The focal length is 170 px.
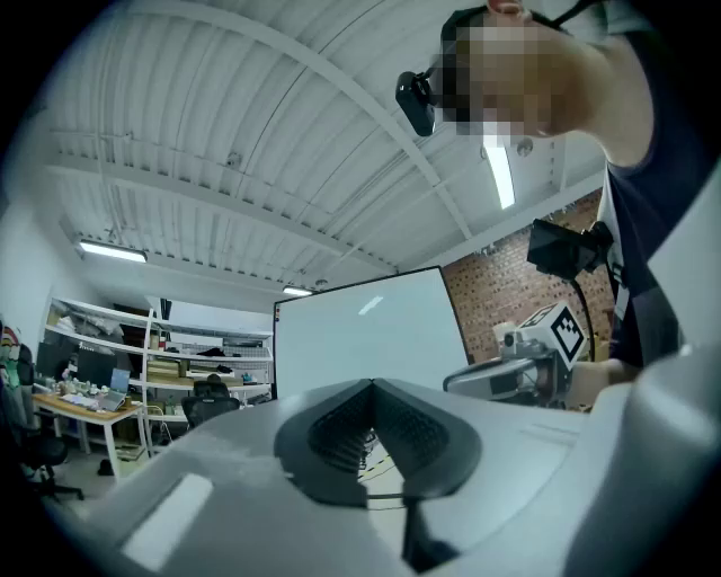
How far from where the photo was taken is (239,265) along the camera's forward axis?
237.8cm

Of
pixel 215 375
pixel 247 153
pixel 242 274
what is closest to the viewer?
pixel 247 153

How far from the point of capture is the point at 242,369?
3.022 meters

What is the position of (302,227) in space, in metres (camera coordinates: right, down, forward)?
(-0.753, -0.806, 1.928)

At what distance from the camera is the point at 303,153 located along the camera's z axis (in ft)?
3.888

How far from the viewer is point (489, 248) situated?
2.063m

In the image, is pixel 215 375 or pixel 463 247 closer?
pixel 215 375

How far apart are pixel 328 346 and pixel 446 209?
2.191m

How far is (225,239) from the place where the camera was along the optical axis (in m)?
1.830

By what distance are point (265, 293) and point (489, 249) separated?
406.7 cm

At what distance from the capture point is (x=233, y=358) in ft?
6.493

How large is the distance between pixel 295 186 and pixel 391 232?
138.2 cm

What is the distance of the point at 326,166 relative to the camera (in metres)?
1.331

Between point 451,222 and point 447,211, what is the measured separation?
0.880ft

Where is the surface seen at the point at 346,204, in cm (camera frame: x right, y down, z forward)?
(-20.0, -100.5, 178.9)

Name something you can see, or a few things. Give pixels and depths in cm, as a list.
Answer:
- whiteboard (362, 337): 94.6 cm

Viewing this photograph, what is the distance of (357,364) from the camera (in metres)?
0.897

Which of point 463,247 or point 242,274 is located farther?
point 242,274
